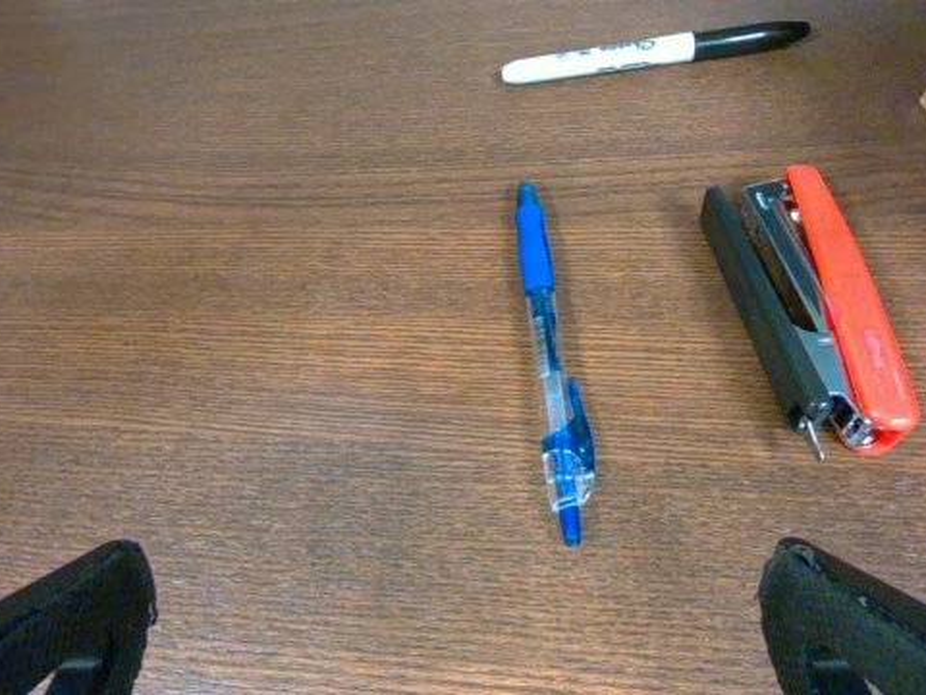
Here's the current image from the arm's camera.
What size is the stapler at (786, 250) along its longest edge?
101 mm
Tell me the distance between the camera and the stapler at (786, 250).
208 mm
